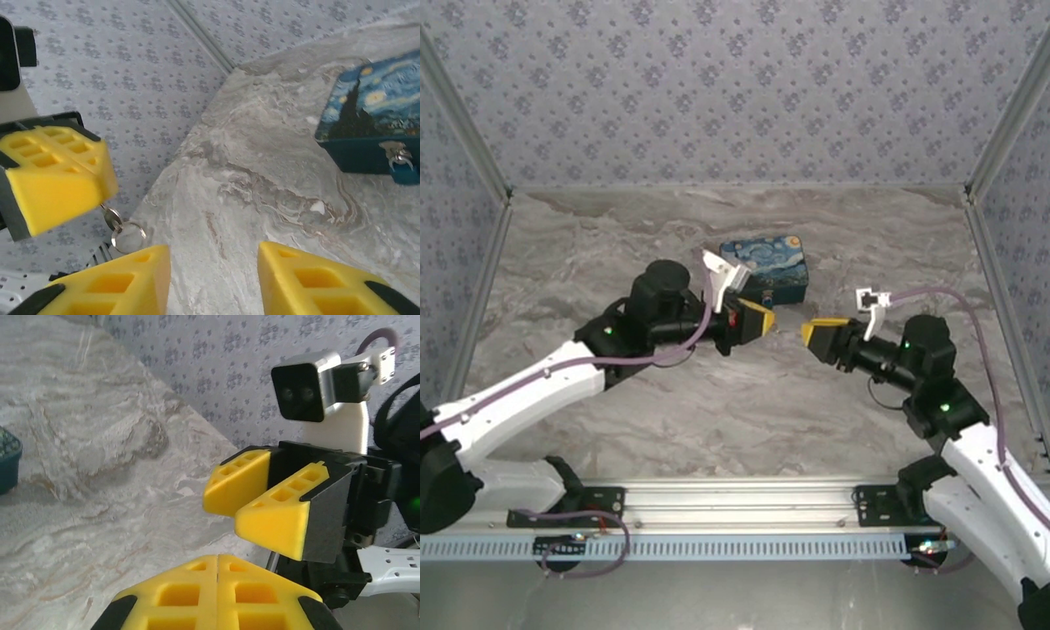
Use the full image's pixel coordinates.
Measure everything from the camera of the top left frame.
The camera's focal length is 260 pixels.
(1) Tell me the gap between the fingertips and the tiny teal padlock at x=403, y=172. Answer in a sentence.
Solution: The gap is 27.8 cm.
